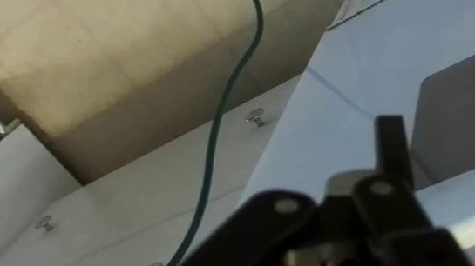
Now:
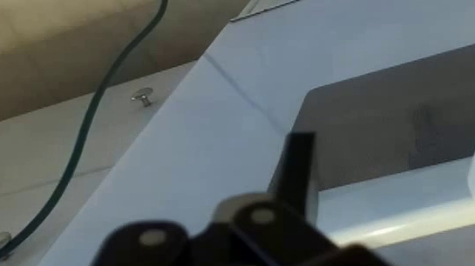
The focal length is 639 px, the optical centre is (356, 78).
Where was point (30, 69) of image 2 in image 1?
[146, 111]
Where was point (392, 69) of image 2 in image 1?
out of view
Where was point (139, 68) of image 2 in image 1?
[247, 91]
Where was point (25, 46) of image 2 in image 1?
[138, 89]
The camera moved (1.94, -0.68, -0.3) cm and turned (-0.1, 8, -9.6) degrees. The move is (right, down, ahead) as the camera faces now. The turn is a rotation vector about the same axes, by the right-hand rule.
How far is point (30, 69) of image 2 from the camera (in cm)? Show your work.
In image 1: (146, 111)
Lens distortion: small
Without the rotation = (146, 111) rotated by (0.1, -8, 9.6) degrees = (39, 66)
Shift in x = 39 − 30 = 9 px, too small to triangulate
Depth by eye ≈ 124.6 cm
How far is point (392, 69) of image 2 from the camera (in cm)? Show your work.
In image 1: out of view, so can't triangulate
Depth by eye ≈ 50.2 cm
